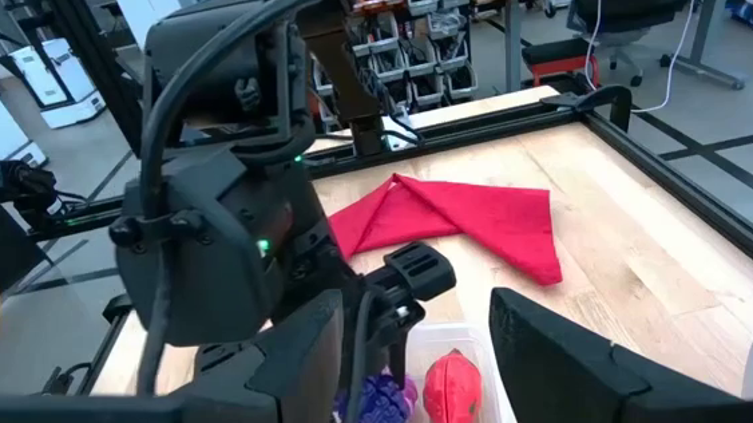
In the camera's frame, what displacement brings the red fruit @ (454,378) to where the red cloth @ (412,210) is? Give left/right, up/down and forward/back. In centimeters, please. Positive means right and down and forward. (-1.0, -14.9, 26.9)
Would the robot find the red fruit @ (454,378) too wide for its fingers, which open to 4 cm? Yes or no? yes
